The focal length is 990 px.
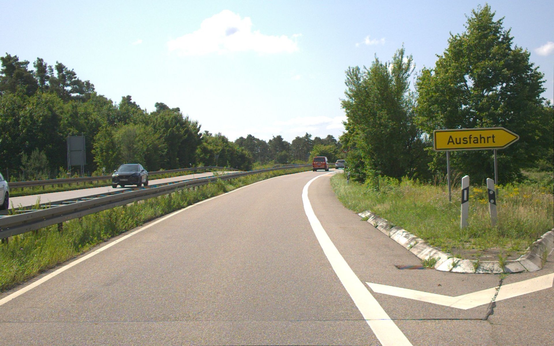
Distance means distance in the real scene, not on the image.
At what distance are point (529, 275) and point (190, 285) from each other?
4513mm

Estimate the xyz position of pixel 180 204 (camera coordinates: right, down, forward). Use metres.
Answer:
(-3.04, 1.13, 31.85)

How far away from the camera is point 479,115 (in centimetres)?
3384

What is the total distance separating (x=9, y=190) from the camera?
3172 centimetres

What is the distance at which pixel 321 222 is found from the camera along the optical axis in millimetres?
24900

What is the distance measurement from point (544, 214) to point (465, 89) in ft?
51.4

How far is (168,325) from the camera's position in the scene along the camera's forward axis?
956 cm

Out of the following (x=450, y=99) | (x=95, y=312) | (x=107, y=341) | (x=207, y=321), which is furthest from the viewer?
(x=450, y=99)

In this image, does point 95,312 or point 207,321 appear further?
point 95,312

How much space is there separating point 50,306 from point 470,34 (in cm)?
2782

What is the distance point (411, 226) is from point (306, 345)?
1190cm

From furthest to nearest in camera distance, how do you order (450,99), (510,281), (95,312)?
(450,99)
(510,281)
(95,312)

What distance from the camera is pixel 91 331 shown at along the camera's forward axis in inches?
366

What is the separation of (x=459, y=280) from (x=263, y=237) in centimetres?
783

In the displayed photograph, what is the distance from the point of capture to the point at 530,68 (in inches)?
1330

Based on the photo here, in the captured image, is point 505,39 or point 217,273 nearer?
point 217,273

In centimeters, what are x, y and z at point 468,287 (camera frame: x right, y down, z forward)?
(236, 143, 1204)

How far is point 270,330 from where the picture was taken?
9199mm

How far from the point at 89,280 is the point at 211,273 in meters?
1.70

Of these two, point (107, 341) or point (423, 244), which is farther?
point (423, 244)

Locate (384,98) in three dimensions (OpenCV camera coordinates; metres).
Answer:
(4.95, -3.20, 44.86)

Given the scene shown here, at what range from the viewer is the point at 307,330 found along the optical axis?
30.4ft

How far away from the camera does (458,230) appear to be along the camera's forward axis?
1757 centimetres
